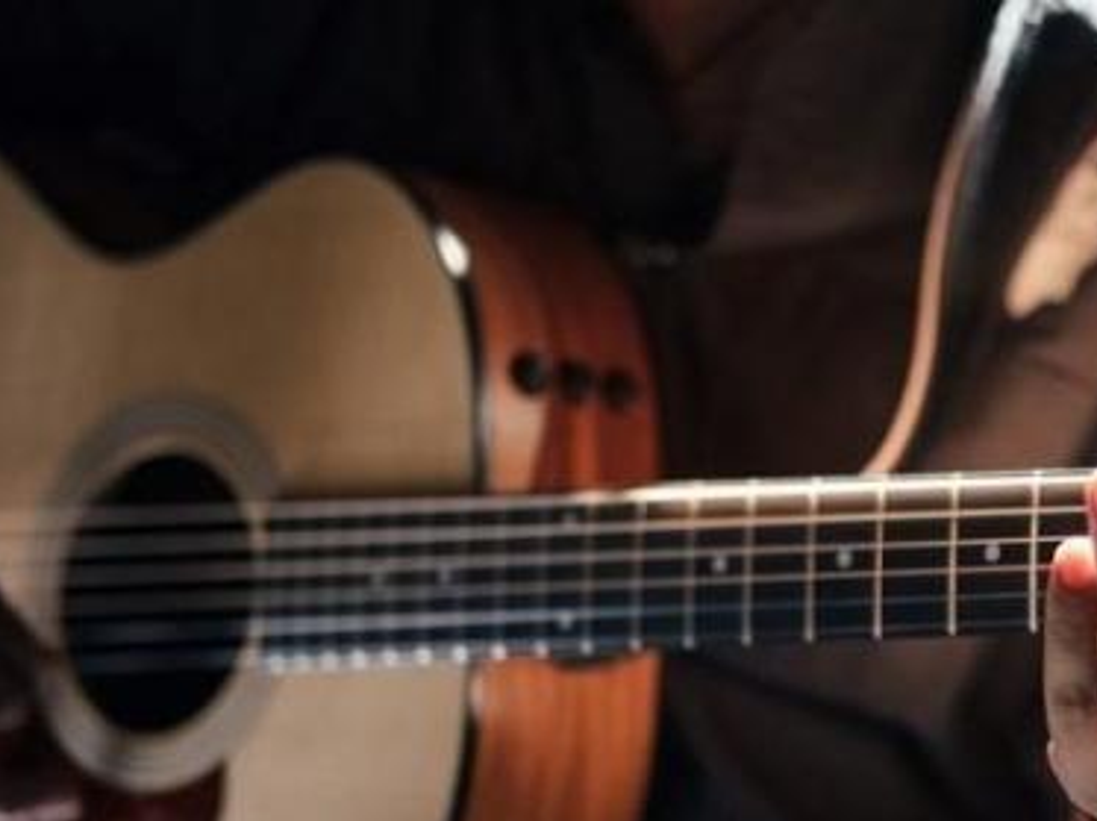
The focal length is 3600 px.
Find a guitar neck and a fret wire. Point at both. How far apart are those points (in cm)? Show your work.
Guitar neck: at (801, 557), depth ≈ 119.1 cm
Fret wire: at (748, 560), depth ≈ 120.9 cm
Difference across the image ≈ 1.8 cm
Depth difference = 120.9 − 119.1 = 1.8 cm
Total distance = √(difference across the image² + depth difference²) = √(1.8² + 1.8²) = 2.5 cm
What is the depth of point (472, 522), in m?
1.28
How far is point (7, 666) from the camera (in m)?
1.36
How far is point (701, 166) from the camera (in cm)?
141.5
